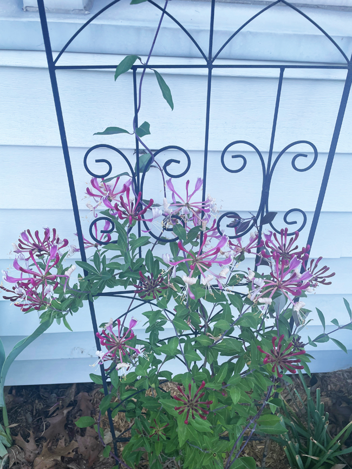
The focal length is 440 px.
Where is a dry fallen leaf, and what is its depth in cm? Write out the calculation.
Location: (57, 424)
Opposite edges: (48, 440), (67, 407)
Apparent size = √((67 - 48)² + (440 - 407)²) = 38 px
True size ≈ 10.0 cm
Distance from the camera = focal length · true size / apparent size = 440 · 10.0 / 38 = 115.8 cm
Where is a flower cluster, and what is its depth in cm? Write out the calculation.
Location: (116, 343)
Opposite edges: (116, 368), (119, 319)
Apparent size = √((119 - 116)² + (368 - 319)²) = 49 px
True size ≈ 8.7 cm
Distance from the camera = focal length · true size / apparent size = 440 · 8.7 / 49 = 78.1 cm
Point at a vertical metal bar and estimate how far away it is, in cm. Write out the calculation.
Location: (137, 144)
Opposite edges: (134, 68), (141, 256)
Apparent size = √((141 - 134)² + (256 - 68)²) = 188 px
True size ≈ 33.3 cm
Distance from the camera = focal length · true size / apparent size = 440 · 33.3 / 188 = 77.9 cm
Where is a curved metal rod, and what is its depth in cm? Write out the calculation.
Location: (107, 162)
Opposite edges: (84, 154), (134, 170)
Apparent size = √((134 - 84)² + (170 - 154)²) = 52 px
True size ≈ 9.3 cm
Distance from the camera = focal length · true size / apparent size = 440 · 9.3 / 52 = 78.7 cm
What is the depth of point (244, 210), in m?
1.00
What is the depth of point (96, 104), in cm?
87.2
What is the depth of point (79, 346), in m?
1.22
